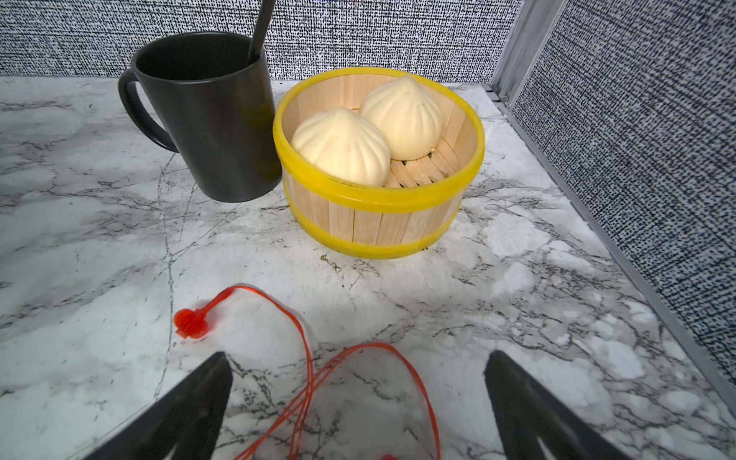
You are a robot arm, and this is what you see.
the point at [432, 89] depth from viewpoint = 9 inches
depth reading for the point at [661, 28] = 10 inches
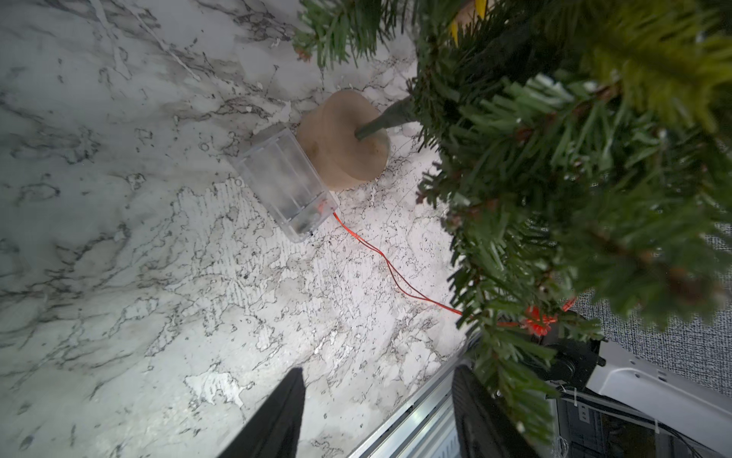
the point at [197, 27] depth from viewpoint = 7 inches
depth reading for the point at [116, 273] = 6 inches
